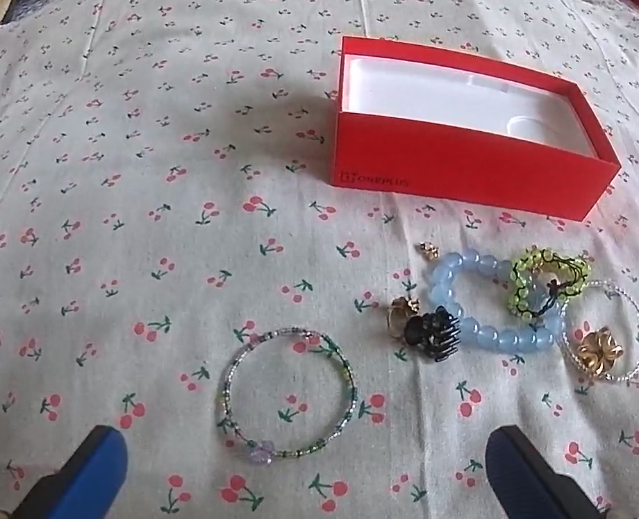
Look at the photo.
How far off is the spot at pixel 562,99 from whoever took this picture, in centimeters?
It's 27 cm away.
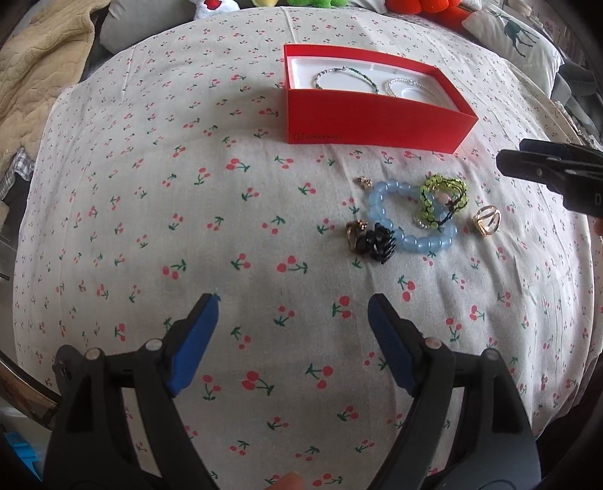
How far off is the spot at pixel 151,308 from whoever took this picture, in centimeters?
It's 13 cm away.
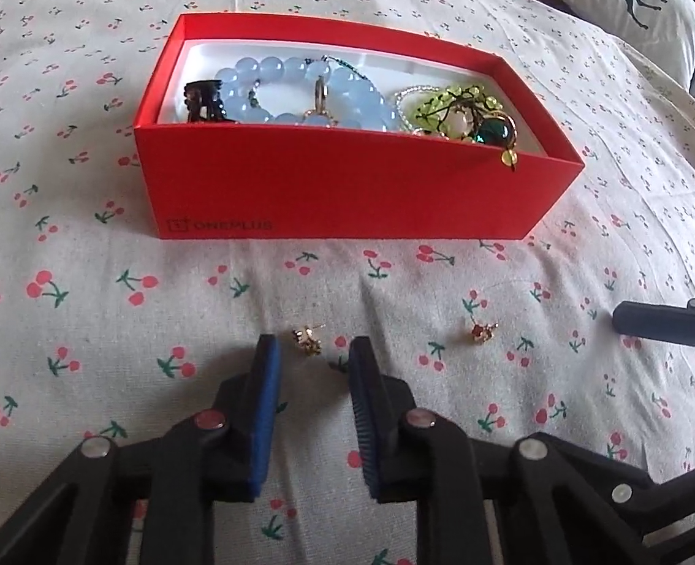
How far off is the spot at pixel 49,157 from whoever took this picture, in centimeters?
It's 14 cm away.
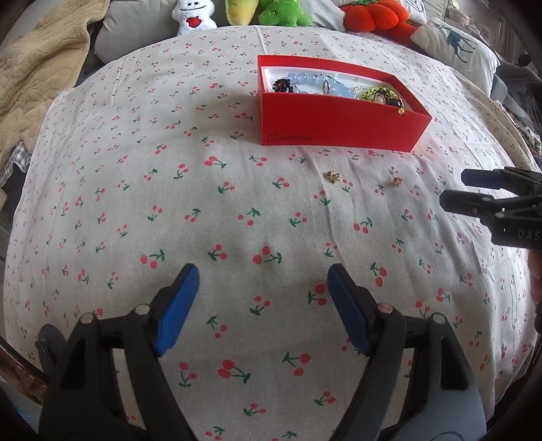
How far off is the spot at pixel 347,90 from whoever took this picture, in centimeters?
It's 17 cm away.
